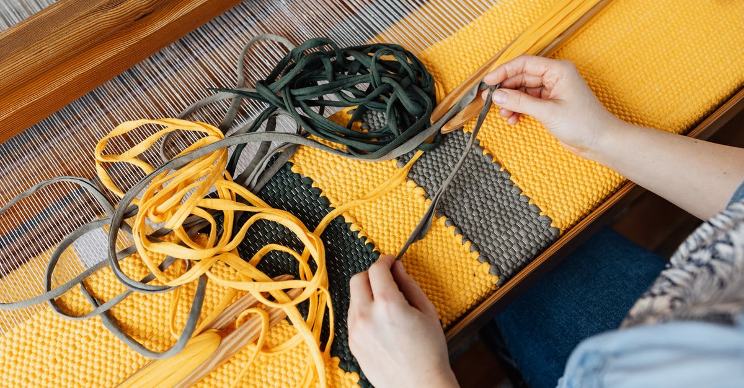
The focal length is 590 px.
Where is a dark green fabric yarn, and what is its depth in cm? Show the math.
Position in the image: (350, 88)
Opposite edges: (221, 88), (434, 103)
Size in the image = sqrt((434 - 221)**2 + (103 - 88)**2) = 214 px
True size ~ 27.0 cm
Distance = focal length * true size / size in the image = 590 * 27.0 / 214 = 74.4 cm
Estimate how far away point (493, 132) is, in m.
0.745
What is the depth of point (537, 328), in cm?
79.2
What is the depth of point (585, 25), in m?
0.784
